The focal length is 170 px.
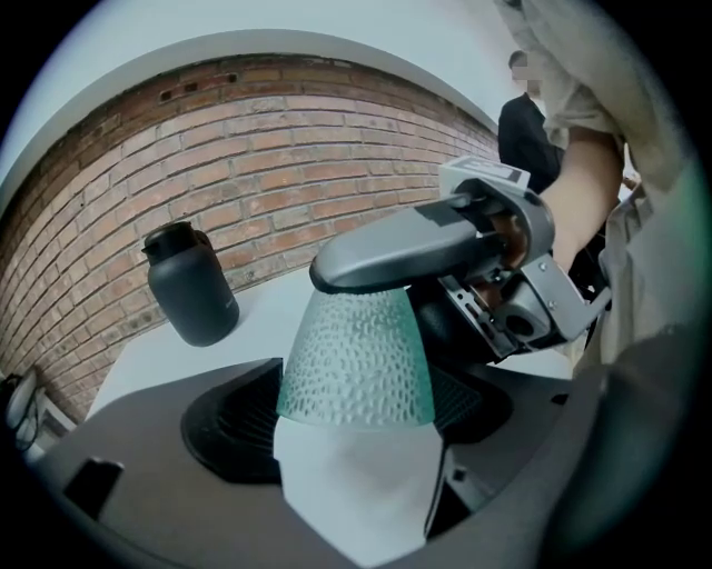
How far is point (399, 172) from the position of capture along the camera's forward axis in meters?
0.59

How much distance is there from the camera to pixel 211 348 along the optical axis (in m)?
0.24

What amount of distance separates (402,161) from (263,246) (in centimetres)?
60.9

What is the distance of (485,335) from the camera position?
4.48 inches

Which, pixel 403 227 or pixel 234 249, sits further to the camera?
pixel 234 249

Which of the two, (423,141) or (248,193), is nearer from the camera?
(248,193)

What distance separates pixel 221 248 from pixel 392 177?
626mm

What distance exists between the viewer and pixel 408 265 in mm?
86

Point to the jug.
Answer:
[188,285]

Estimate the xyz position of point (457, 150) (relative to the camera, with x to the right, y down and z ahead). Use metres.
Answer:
(0.606, -0.763, 0.740)

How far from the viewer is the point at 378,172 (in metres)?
0.55

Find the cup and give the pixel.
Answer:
[357,356]

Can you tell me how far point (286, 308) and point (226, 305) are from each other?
0.12 meters

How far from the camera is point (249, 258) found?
42.8cm

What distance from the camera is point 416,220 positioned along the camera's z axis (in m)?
0.09

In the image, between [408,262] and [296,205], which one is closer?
[408,262]

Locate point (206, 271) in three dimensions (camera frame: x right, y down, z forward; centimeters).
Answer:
(-24.9, -1.5, 22.9)

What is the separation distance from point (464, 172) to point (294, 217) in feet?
1.47

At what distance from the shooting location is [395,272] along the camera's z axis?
0.09m
